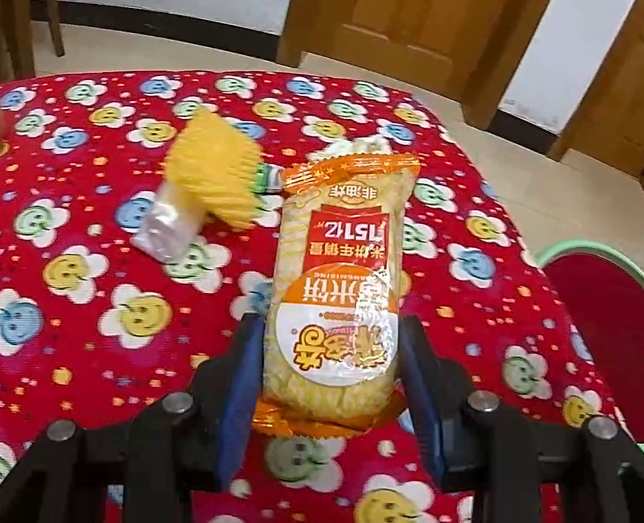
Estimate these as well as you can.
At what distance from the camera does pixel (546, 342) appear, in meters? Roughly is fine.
0.24 m.
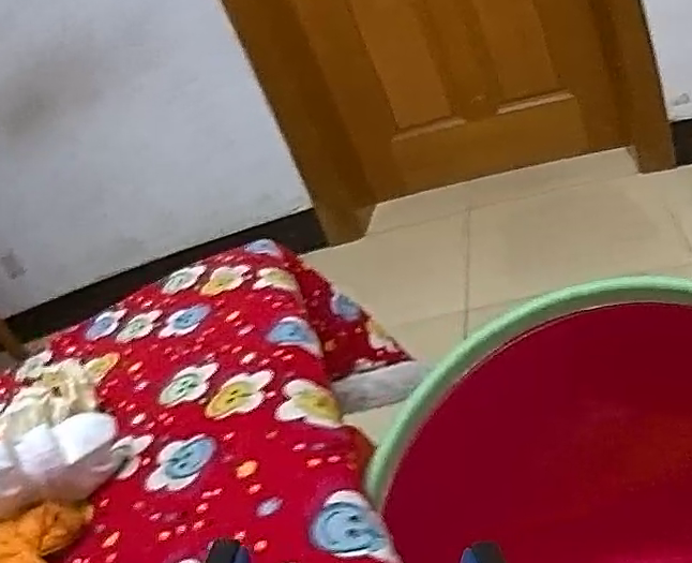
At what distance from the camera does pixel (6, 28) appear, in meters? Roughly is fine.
1.67 m.
